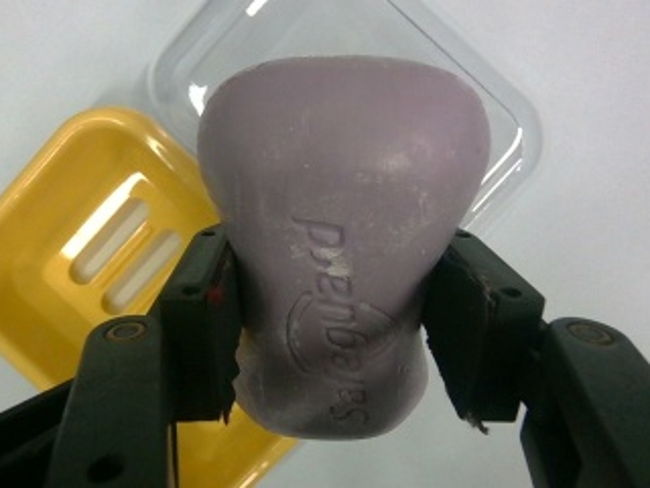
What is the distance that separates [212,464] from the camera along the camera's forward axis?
15.9cm

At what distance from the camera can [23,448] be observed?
0.191 ft

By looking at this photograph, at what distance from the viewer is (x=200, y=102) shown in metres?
0.172

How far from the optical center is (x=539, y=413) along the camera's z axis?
71mm

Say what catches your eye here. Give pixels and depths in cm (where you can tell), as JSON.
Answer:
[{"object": "yellow soap dish", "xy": [51, 275], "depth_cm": 16.4}, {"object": "purple soap bar", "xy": [338, 204], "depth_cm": 6.7}, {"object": "clear plastic lid", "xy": [494, 114]}]

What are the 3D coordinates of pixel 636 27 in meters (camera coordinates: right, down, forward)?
(0.120, -0.083, 0.179)

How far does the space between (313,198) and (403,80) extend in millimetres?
24

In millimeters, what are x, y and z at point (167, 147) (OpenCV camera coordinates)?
(-52, -32, 141)

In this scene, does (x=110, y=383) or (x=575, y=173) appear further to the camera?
(x=575, y=173)

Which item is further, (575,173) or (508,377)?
(575,173)

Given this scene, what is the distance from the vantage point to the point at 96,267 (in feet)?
0.549

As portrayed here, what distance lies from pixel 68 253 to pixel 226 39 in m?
0.105

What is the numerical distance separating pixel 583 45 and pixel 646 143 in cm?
4.6

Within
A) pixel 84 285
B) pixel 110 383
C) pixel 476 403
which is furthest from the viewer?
pixel 84 285

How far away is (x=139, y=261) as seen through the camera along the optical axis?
0.551ft

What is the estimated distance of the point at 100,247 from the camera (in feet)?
0.547

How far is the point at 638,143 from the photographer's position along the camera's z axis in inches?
7.18

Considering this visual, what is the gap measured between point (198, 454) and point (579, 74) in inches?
8.23
